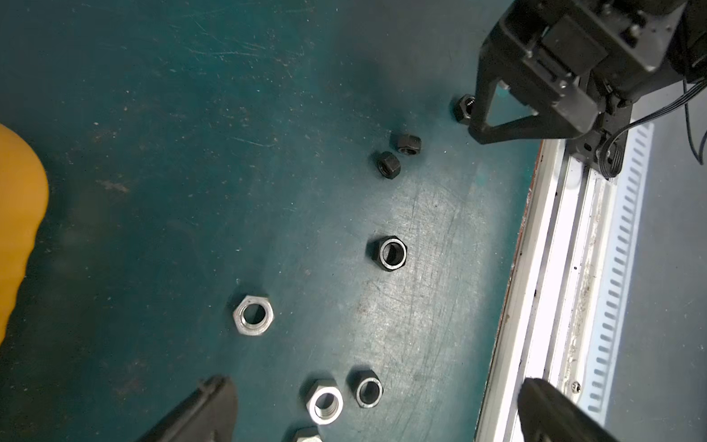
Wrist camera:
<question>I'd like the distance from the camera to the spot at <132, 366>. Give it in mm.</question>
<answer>194</answer>
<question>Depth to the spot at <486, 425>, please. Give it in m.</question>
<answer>0.250</answer>
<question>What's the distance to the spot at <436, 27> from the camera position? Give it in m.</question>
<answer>0.261</answer>
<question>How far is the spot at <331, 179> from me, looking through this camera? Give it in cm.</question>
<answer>23.1</answer>
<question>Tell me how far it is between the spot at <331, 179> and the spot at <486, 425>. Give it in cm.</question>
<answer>23.6</answer>
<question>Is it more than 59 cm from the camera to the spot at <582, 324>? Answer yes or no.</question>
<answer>No.</answer>
